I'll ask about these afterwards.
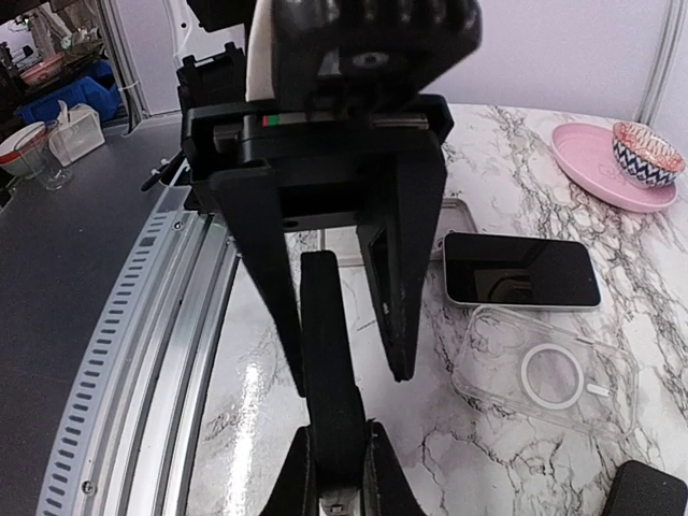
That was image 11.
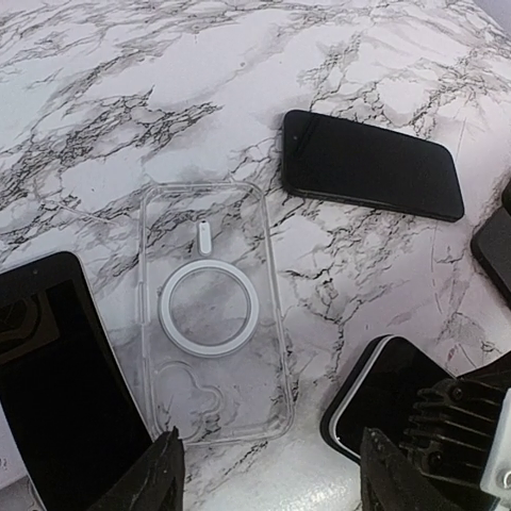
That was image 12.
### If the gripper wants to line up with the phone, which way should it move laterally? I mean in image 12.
right

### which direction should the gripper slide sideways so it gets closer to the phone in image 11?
right

